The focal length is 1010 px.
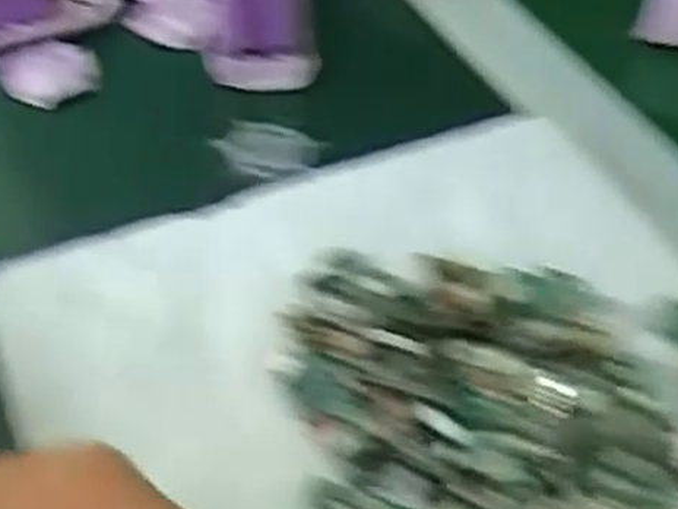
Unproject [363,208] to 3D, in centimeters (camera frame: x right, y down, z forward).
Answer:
(0.9, -1.9, 40.7)

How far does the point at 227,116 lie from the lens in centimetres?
44.8

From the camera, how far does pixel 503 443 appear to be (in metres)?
0.322

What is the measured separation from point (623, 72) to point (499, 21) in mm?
65

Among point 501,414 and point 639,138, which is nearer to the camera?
point 501,414

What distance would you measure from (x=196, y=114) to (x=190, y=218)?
0.077 meters

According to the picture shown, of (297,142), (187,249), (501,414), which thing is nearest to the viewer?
(501,414)

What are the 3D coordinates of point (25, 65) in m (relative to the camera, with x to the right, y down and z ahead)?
(-0.145, -0.088, 0.452)

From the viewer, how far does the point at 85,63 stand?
17.80 inches

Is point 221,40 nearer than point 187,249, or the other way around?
point 187,249

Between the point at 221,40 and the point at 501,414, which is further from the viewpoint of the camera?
the point at 221,40

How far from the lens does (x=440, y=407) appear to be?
325 millimetres

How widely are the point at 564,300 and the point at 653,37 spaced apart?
193 mm

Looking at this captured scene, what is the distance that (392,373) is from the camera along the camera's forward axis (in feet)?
1.073

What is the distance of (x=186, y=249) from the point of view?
1.270ft

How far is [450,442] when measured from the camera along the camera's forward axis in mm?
320

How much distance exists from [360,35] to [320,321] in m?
0.197

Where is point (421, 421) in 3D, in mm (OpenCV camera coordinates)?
(24, 50, 322)

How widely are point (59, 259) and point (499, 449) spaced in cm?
16.7

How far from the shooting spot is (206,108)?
454mm

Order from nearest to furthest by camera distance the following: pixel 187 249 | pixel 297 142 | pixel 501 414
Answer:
pixel 501 414, pixel 187 249, pixel 297 142

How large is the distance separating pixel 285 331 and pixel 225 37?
180 mm

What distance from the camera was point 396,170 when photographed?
41.7 cm
